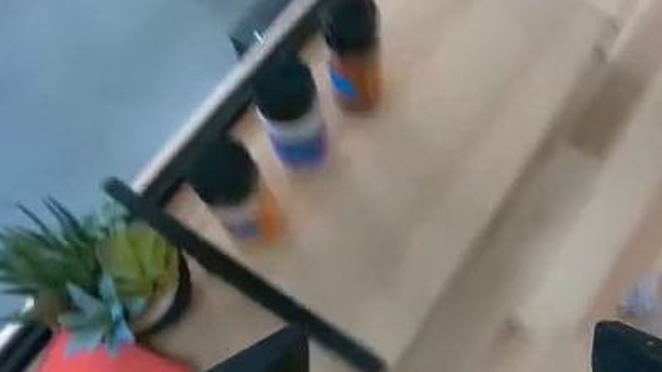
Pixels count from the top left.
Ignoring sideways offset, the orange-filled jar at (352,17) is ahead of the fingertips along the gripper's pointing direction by 0.33m.
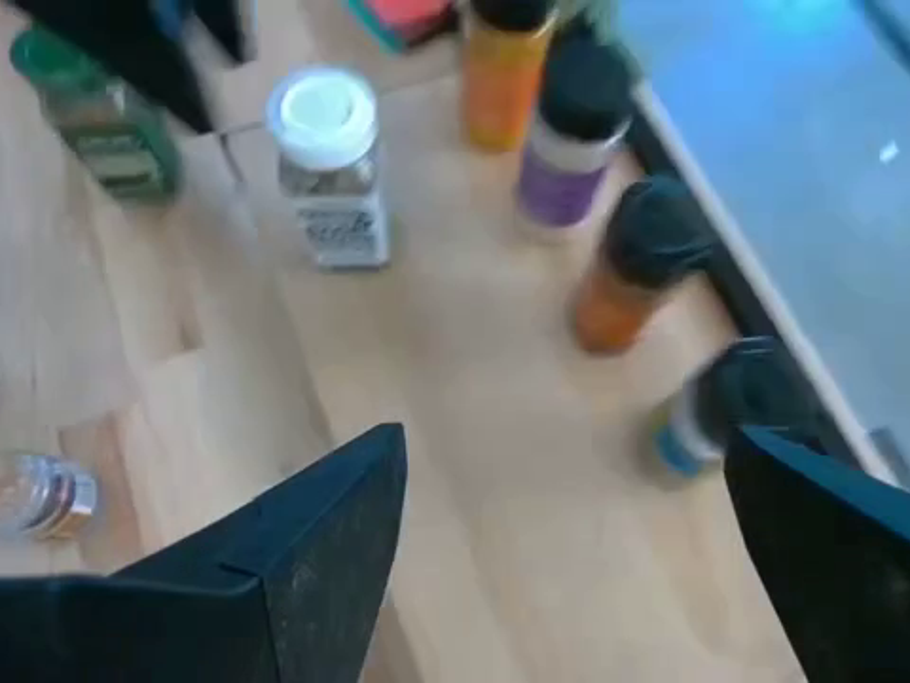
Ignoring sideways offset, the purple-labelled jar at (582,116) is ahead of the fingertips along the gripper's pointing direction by 0.19m.
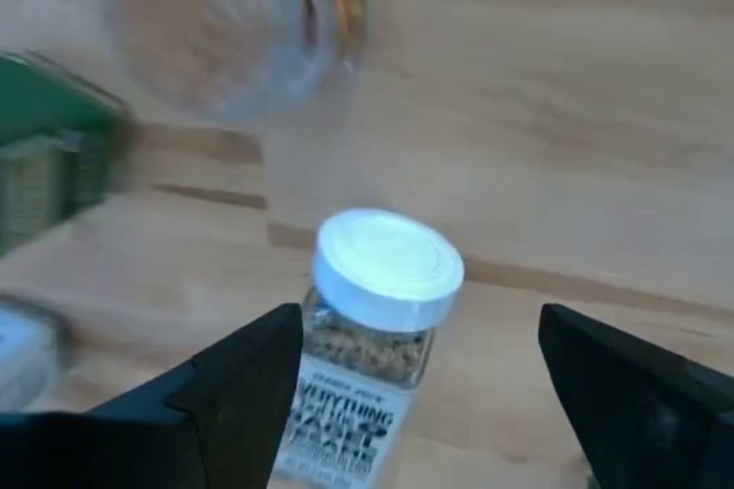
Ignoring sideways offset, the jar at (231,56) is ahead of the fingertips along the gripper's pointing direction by 0.05m.
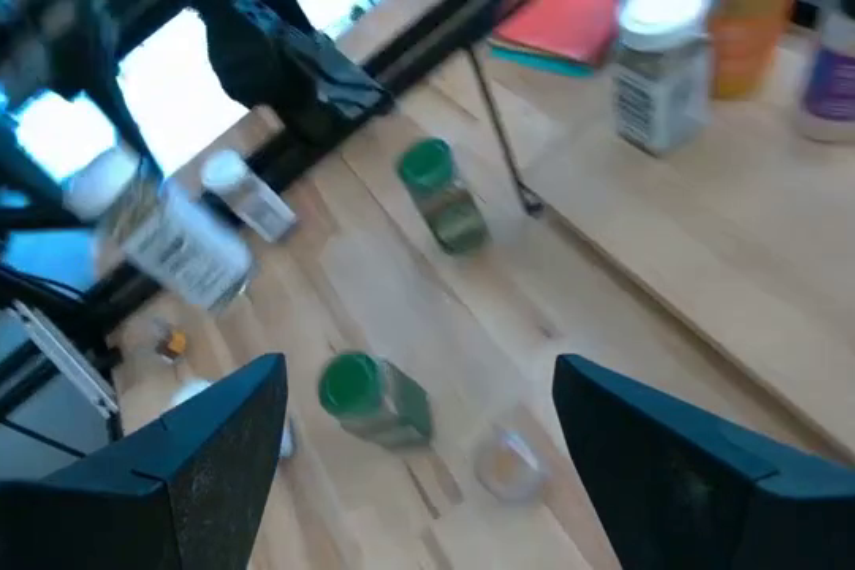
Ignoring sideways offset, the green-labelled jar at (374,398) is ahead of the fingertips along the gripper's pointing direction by 0.18m.
